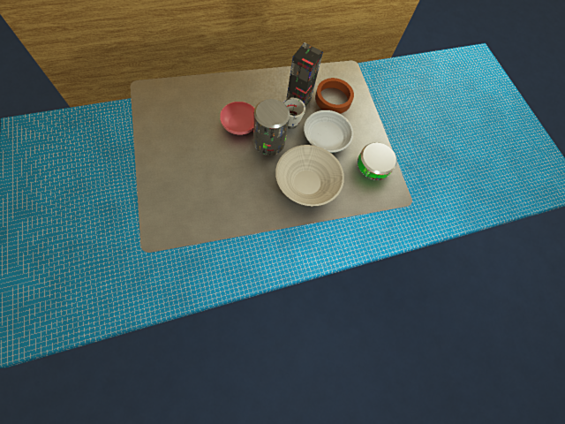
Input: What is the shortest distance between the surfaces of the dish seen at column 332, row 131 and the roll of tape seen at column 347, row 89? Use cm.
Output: ~1.2 cm.
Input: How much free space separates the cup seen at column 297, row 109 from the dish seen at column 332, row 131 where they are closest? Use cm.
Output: ~1.2 cm.
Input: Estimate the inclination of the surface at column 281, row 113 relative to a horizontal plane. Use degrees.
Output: ~0°.
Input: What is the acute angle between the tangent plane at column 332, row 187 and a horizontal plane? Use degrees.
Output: ~42°.
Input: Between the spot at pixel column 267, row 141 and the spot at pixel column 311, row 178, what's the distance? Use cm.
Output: ~12.8 cm.
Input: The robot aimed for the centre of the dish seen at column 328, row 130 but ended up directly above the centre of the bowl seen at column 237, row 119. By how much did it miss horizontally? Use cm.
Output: ~21.3 cm.
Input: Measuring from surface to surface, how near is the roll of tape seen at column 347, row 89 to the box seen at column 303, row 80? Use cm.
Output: ~1.1 cm.
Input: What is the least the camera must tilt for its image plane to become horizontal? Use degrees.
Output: ~23°.
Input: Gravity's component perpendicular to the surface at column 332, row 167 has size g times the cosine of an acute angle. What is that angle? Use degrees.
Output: ~43°.
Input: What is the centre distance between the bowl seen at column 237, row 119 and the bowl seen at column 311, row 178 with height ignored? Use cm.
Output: ~22.0 cm.
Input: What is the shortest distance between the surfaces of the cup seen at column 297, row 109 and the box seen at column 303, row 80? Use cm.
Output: ~1.6 cm.
